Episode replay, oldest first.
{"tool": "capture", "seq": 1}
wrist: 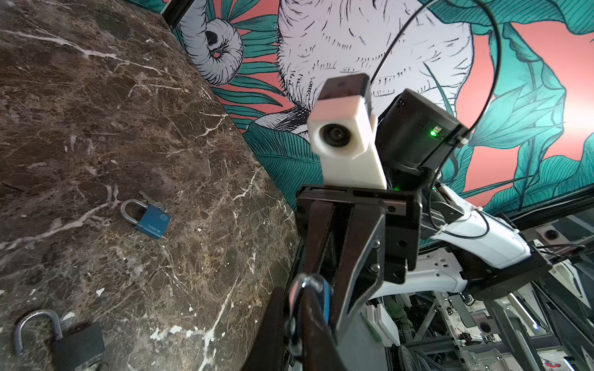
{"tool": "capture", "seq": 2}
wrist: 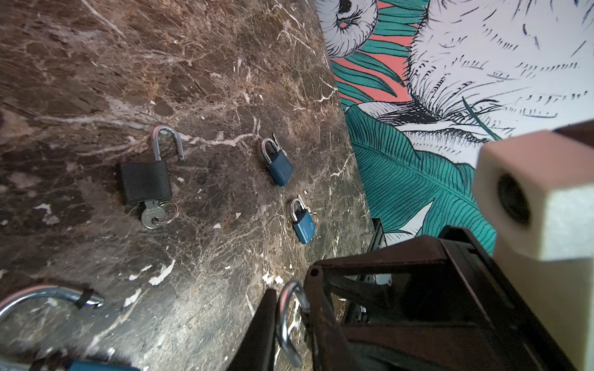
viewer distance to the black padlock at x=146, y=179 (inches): 6.1
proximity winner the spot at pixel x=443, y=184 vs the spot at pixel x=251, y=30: spot at pixel x=251, y=30
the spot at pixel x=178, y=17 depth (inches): 8.3
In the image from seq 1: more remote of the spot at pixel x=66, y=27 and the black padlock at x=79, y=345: spot at pixel x=66, y=27
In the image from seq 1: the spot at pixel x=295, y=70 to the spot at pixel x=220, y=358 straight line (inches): 24.7
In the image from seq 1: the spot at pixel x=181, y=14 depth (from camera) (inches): 24.4
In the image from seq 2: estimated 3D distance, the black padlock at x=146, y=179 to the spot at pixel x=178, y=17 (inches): 6.5
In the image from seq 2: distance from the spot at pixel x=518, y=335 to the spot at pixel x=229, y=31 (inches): 13.7
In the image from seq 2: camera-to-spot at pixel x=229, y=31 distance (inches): 10.6
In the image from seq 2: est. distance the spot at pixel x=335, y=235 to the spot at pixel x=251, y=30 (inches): 14.2
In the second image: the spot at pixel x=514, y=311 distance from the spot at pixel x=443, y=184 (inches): 23.0
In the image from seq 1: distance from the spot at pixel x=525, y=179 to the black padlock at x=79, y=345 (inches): 36.3
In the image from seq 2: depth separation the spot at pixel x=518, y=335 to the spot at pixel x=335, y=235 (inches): 12.9
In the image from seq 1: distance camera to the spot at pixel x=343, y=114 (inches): 4.7
